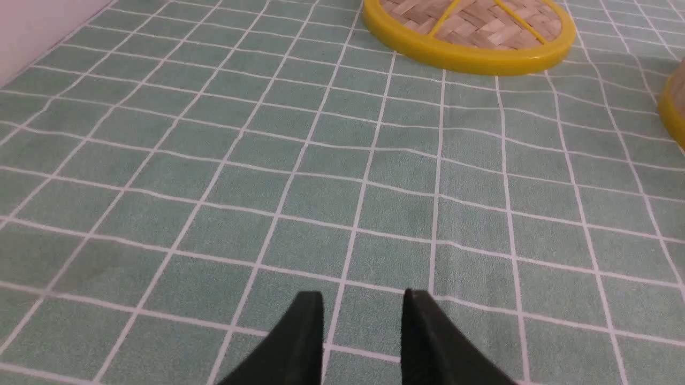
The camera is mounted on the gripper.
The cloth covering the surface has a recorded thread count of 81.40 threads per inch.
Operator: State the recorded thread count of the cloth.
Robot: 81.40 threads per inch
Operator: From where the camera is, is the surface at (221, 139) the more distant one compared to the surface at (401, 250)? True or false?
Robot: True.
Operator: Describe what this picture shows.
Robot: Two dark gripper fingers point over a grey-green cloth with a pale grid pattern, with a round woven item with a yellow rim at the top and part of a similar yellow-edged item at the right.
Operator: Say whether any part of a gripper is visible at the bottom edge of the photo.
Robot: Yes, two dark fingertips
Operator: distance camera the checked tablecloth near (321, 187)
In cm, please.
Robot: The checked tablecloth near (321, 187) sits about 31.4cm away.
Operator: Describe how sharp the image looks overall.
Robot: Slightly soft and grainy
